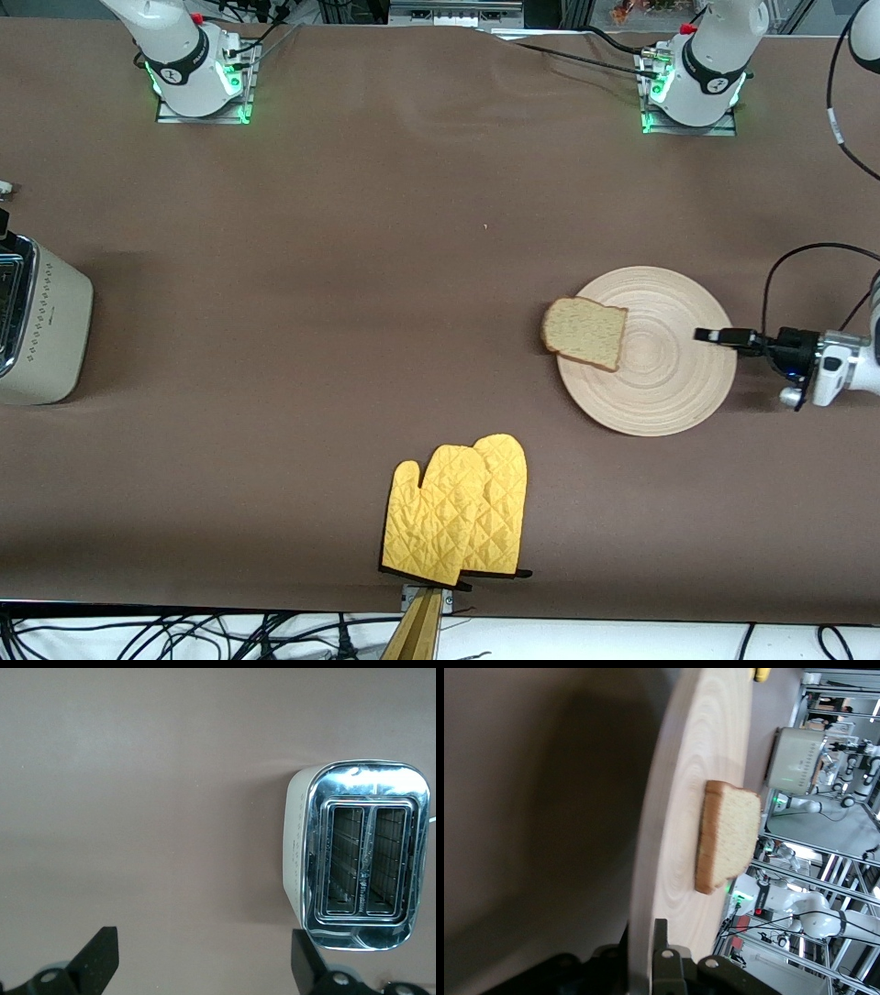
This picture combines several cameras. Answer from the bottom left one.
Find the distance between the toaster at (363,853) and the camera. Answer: 14.6 inches
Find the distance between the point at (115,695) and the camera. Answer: 20.5 inches
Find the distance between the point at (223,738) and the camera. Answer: 20.5 inches
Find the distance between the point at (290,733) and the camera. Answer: 20.2 inches
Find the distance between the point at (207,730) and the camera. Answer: 20.5 inches
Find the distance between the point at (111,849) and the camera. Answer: 22.2 inches
